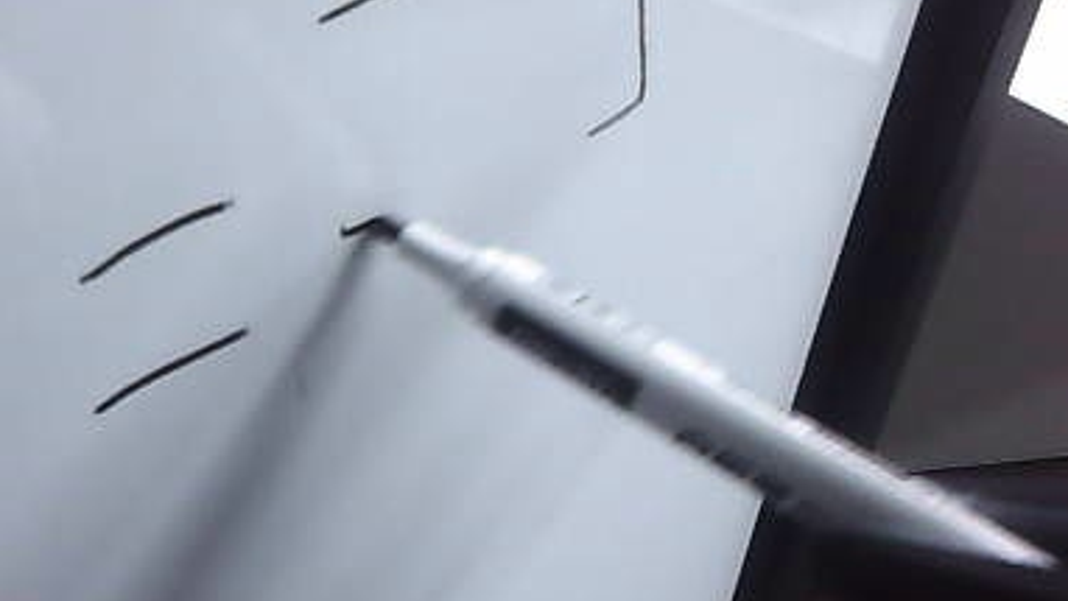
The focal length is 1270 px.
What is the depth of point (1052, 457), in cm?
165.4
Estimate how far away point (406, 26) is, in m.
0.221
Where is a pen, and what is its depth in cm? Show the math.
Position in the image: (823, 479)
Opposite edges: (369, 221), (959, 553)
Apparent span = √((959 − 369)² + (553 − 221)²) = 677 px
Physical span ≈ 11.8 cm
Depth = focal length × physical span ÷ apparent span = 1270 × 11.8 ÷ 677 = 22.1 cm
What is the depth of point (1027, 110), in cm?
84.1
